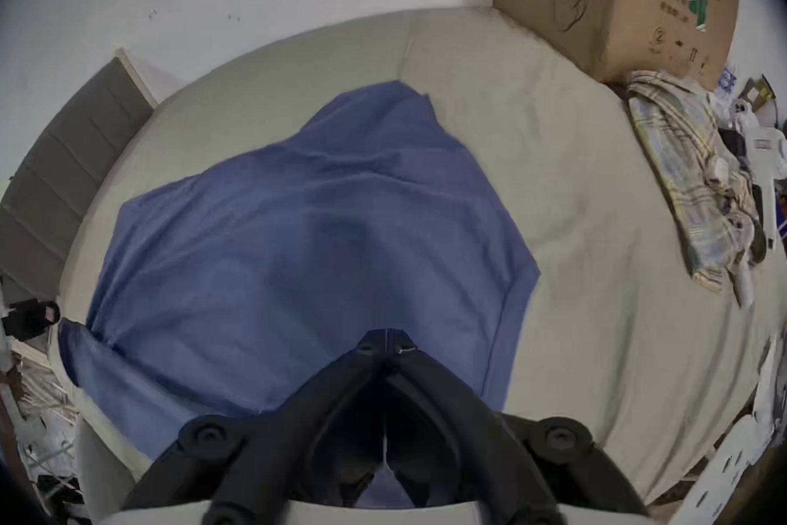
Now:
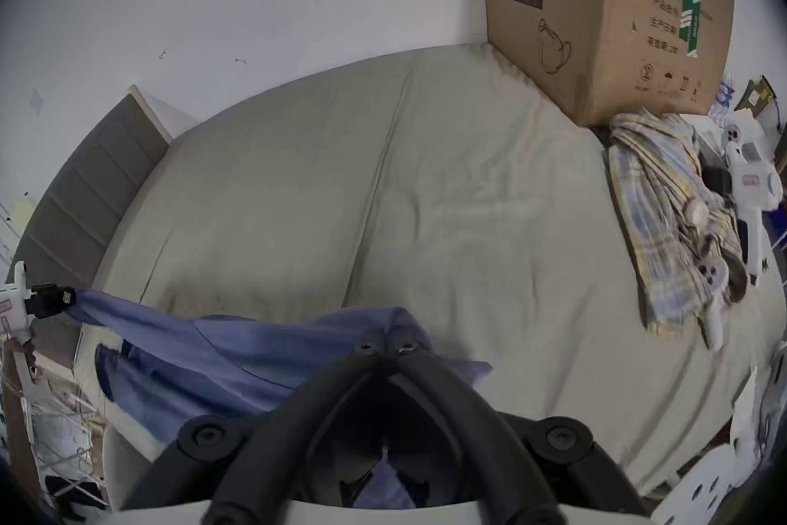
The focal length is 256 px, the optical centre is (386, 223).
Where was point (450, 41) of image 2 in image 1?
[454, 3]
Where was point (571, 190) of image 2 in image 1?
[599, 131]
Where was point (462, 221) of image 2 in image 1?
[492, 148]
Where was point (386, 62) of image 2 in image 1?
[388, 19]
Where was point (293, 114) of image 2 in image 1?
[288, 63]
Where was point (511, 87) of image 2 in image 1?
[523, 42]
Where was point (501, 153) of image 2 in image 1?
[523, 92]
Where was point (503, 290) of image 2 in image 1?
[550, 222]
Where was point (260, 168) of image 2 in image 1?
[249, 112]
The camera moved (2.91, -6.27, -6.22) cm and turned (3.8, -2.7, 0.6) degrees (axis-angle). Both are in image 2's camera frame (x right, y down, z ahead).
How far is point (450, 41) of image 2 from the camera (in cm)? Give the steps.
Match in image 1: (454, 3)
Lens distortion: too large to triangulate
Estimated depth ≈ 75.9 cm
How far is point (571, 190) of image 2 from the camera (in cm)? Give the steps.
Match in image 1: (599, 131)
Lens distortion: too large to triangulate
Estimated depth ≈ 30.9 cm
